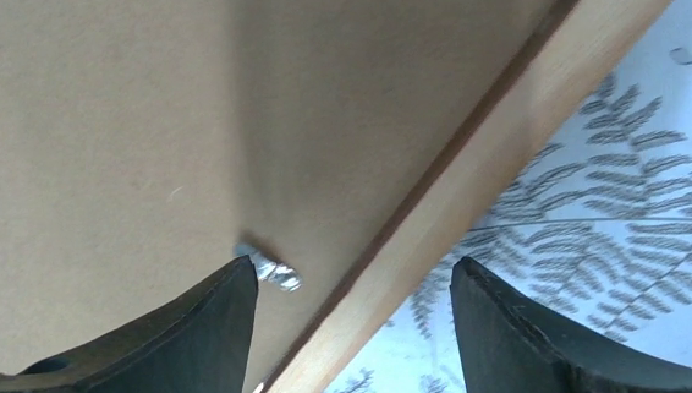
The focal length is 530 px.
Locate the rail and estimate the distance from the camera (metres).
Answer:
(517, 114), 0.134 metres

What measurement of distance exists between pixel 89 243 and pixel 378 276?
0.111 meters

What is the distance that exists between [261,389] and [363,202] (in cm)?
9.5

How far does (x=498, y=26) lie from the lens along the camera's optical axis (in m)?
0.128

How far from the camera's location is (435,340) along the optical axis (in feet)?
0.562

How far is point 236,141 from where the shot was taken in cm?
16.3

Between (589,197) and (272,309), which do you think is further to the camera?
(272,309)

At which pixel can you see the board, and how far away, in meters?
(51, 88), 0.177 meters

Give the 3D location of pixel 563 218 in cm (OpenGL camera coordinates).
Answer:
(5.9, -0.6, -14.3)

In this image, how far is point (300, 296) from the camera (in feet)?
0.600

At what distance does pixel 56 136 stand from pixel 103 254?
1.80 inches

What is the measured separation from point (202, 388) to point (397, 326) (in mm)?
89

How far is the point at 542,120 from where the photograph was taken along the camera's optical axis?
133 mm

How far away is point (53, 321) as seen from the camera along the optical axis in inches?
8.86

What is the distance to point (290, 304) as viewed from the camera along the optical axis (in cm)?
18.6

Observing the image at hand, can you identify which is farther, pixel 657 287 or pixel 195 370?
pixel 657 287

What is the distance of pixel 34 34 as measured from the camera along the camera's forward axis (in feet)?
0.560

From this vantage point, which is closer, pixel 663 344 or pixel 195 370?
pixel 195 370

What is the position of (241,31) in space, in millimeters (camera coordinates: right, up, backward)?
(-29, 46, -149)
